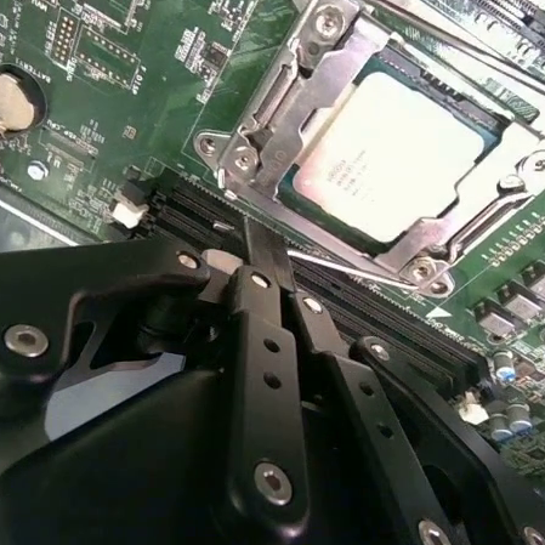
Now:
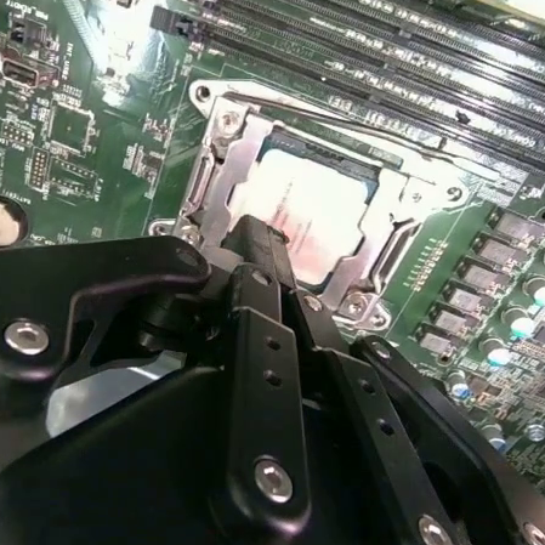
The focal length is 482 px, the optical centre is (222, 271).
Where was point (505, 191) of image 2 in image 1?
out of view
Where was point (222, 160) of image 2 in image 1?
[308, 73]
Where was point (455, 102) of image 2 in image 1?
out of view
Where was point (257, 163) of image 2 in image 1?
[354, 86]
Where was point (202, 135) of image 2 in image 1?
[286, 33]
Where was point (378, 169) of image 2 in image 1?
[505, 121]
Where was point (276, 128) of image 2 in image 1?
[390, 42]
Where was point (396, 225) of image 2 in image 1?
[501, 191]
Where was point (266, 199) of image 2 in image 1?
[351, 136]
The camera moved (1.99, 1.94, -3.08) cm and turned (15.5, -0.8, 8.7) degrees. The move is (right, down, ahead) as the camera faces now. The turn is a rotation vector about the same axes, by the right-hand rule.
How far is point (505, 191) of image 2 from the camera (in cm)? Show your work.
In image 1: out of view, so can't triangulate
Depth by eye ≈ 16.5 cm
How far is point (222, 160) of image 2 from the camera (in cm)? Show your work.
In image 1: (308, 73)
Lens distortion: small
With the camera's turn undone = (308, 73) rotated by (-15.5, 0.8, -8.7) degrees = (289, 202)
Parallax in x = 289 − 222 = 67 px
Pixels from centre = 289 − 222 = 67 px
Depth = (focal length × move right − pixels from centre × move ahead) ÷ parallax = (482 × 1.99 − 67 × (-3.08)) ÷ 67 = (959.18 − (-206.36)) ÷ 67 = 1165.54 ÷ 67 = 17.4 cm
